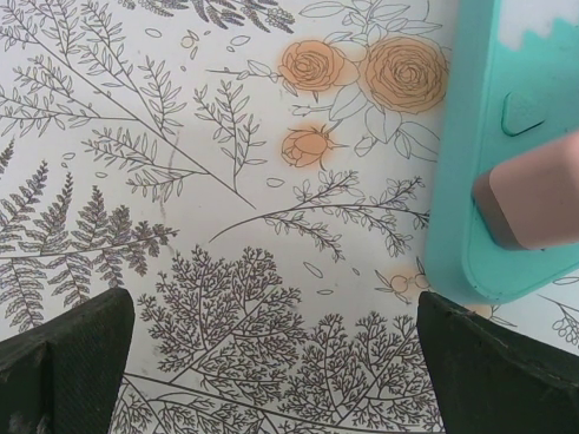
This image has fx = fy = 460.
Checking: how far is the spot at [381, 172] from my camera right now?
It's roughly 7.6in from the lens.
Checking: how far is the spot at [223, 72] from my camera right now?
It's roughly 8.1in from the lens.
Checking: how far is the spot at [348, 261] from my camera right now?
It's roughly 7.1in from the lens.
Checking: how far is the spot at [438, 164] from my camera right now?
It's roughly 7.1in from the lens.
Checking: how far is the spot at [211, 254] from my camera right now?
It's roughly 7.1in from the lens.
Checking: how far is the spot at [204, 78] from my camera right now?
It's roughly 8.1in from the lens.
